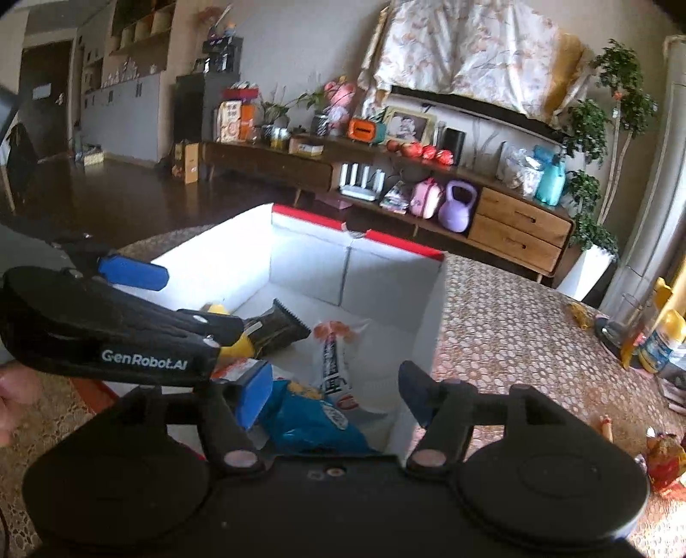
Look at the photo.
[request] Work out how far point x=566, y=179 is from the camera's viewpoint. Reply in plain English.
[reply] The photo places point x=566, y=179 at a depth of 1.28 m.
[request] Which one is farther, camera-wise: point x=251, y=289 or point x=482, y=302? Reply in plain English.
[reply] Out of point x=251, y=289 and point x=482, y=302, the one further from the camera is point x=482, y=302.
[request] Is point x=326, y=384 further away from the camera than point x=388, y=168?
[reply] no
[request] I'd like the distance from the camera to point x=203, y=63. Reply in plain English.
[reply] Point x=203, y=63 is at a depth of 1.92 m.
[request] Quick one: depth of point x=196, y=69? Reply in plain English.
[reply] The photo places point x=196, y=69 at a depth of 1.98 m.
